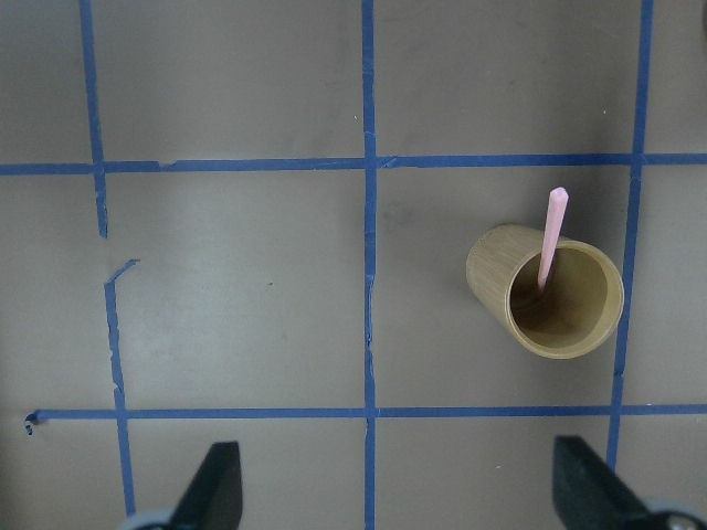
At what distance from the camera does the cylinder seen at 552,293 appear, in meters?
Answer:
about 0.441 m
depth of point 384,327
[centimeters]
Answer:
about 48.5 cm
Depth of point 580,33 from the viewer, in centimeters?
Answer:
about 43.6 cm
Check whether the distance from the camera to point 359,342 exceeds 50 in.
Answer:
no
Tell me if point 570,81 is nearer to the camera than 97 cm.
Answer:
yes
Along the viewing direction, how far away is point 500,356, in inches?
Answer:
about 19.2 in
